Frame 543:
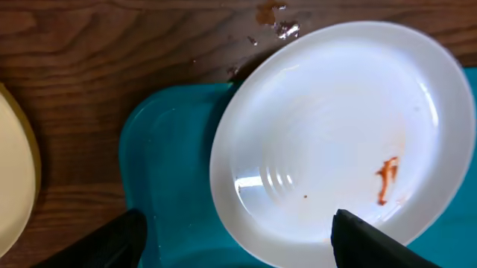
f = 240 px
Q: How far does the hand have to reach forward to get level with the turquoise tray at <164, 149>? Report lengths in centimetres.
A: 8.9 centimetres
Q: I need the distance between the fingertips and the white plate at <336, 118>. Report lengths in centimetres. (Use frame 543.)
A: 12.7 centimetres
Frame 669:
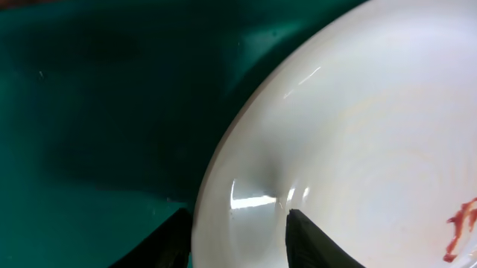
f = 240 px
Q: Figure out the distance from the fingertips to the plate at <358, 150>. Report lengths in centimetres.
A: 5.7 centimetres
